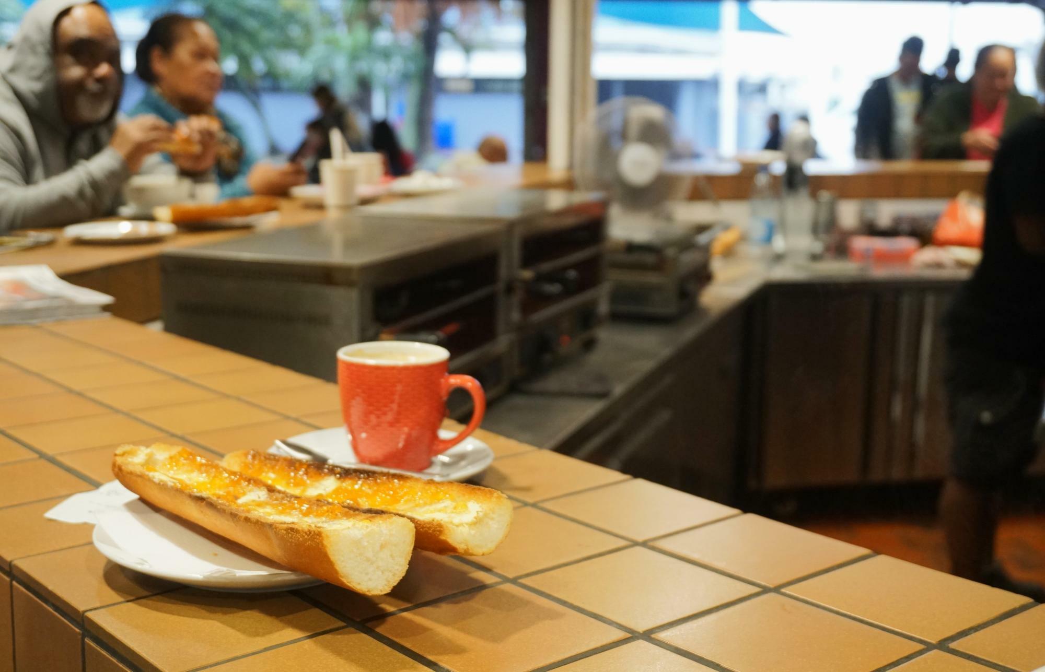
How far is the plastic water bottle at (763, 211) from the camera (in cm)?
480.5
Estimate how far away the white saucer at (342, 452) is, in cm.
100.1
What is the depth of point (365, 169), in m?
3.16
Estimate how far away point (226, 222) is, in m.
2.36
